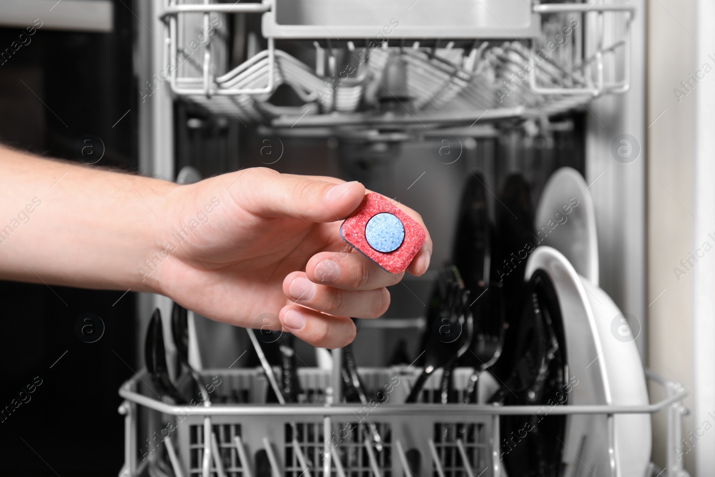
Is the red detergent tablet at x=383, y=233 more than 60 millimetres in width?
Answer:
no
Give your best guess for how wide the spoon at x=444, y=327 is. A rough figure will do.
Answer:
35 millimetres
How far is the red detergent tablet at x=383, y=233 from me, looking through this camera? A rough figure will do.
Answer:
351 millimetres
